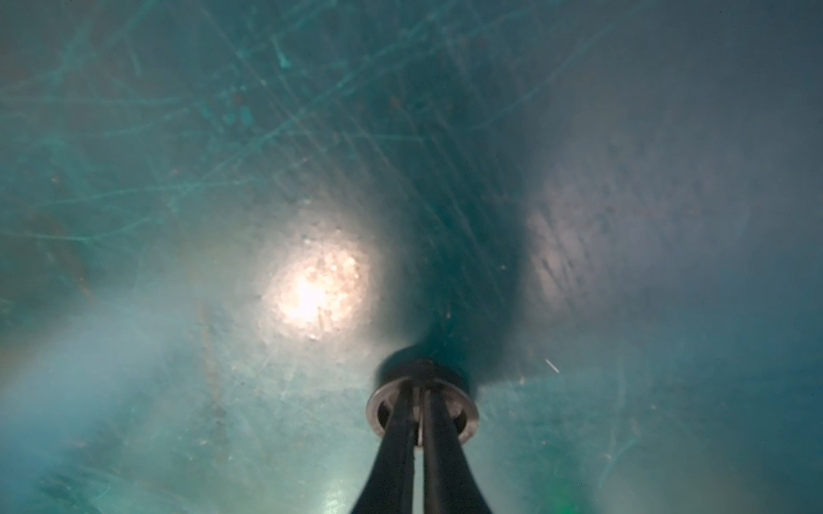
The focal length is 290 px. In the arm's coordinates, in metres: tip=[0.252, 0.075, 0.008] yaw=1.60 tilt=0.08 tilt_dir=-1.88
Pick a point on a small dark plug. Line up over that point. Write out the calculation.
Small dark plug: at (467, 413)
Going straight down, the gripper lands at: (411, 400)
Error right in the image ≈ 0.018 m
Error up in the image ≈ 0.000 m
Image right, in the arm's axes = (cos(yaw), sin(yaw)) = (cos(1.60), sin(1.60)) = (-0.029, 1.000)
Image up, in the arm's axes = (-sin(yaw), cos(yaw)) = (-1.000, -0.029)
Move = error right * image right + error up * image up = 0.018 * (-0.029, 1.000) + 0.000 * (-1.000, -0.029) = (-0.001, 0.018) m
New position = tip + move = (0.252, 0.075) + (-0.001, 0.018) = (0.251, 0.093) m
Distance to move = sqrt((-0.001)^2 + 0.018^2) = 0.018 m
Lined up before moving (within 0.02 m)? 0.018 < 0.02, so yes
